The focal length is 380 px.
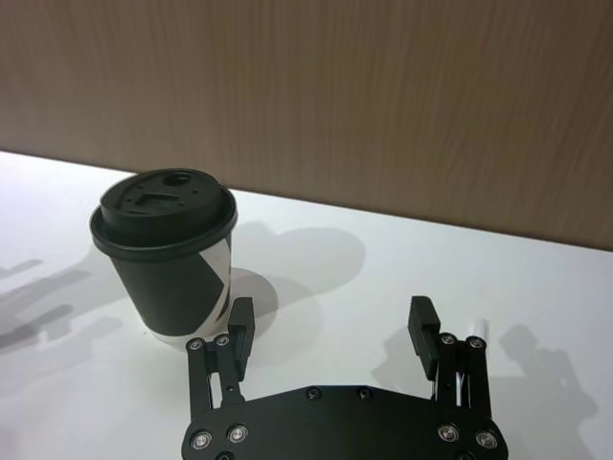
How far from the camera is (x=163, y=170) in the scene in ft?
0.879

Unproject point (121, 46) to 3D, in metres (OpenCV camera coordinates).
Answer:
(-0.205, -0.201, 0.412)

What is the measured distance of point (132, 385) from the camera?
9.83 inches

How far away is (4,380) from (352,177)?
0.343 metres

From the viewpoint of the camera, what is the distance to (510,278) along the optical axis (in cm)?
34.1

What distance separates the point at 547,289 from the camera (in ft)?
1.075

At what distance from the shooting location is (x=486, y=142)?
35.8cm

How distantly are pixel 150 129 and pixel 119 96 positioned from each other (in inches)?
2.02

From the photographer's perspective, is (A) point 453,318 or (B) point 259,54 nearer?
(A) point 453,318

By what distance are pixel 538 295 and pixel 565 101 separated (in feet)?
0.552

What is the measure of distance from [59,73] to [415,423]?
21.26 inches

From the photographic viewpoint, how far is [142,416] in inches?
9.15

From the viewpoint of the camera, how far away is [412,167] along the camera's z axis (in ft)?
1.287

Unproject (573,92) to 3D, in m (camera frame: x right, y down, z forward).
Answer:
(0.224, -0.115, 0.315)

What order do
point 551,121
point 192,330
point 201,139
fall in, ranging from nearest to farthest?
point 192,330, point 551,121, point 201,139

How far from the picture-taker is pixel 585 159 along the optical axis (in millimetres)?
340

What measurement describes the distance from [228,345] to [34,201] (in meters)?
0.427

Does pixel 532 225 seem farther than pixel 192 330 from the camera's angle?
Yes

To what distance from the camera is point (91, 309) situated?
306 millimetres

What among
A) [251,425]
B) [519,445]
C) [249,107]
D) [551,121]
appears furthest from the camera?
[249,107]

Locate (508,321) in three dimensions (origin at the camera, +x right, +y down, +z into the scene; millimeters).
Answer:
(160, 73, 298)

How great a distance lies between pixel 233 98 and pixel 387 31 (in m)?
0.173

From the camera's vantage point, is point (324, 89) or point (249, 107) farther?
point (249, 107)
